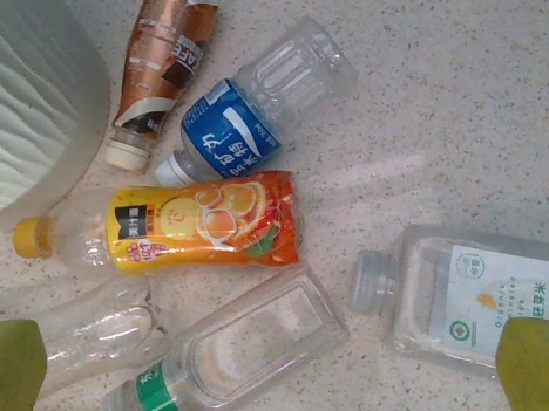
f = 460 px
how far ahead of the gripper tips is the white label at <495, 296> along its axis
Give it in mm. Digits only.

140

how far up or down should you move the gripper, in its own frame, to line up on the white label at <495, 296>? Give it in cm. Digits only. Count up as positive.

-11.2

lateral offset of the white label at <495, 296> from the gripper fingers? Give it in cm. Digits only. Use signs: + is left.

-13.5

